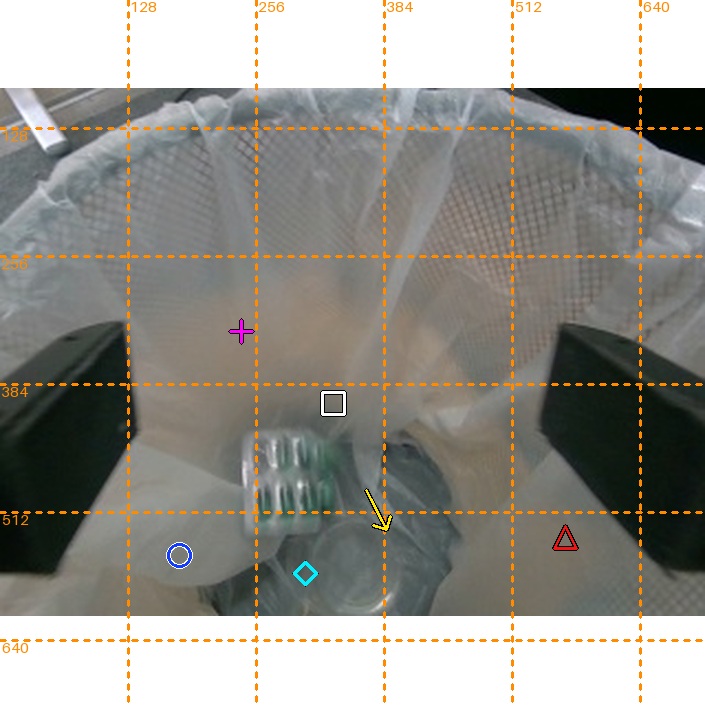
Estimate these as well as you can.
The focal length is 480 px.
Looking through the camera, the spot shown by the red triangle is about 20.2 centimeters away.
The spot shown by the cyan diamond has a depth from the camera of 32.5 centimeters.
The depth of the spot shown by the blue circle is 17.9 centimeters.
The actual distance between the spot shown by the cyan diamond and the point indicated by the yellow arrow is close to 6.4 centimeters.
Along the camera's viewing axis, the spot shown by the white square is 31.0 centimeters out.
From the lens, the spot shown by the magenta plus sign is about 21.3 centimeters away.
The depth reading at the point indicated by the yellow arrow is 34.1 centimeters.
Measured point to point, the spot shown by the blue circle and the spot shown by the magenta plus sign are 9.6 centimeters apart.
